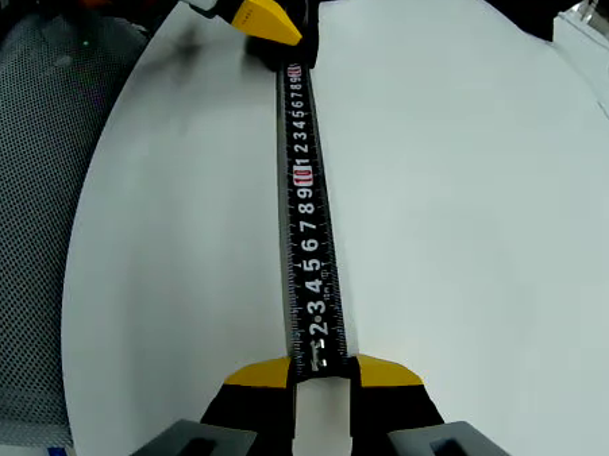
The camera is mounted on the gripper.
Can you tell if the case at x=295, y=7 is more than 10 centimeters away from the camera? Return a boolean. true
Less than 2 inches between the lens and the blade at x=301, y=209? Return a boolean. false
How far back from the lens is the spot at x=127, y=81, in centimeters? 24.2 centimeters
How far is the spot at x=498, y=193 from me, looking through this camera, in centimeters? 15.2 centimeters
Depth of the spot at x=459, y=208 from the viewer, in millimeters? 151 millimeters
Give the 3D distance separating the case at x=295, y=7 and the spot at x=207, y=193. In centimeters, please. 15.4 centimeters
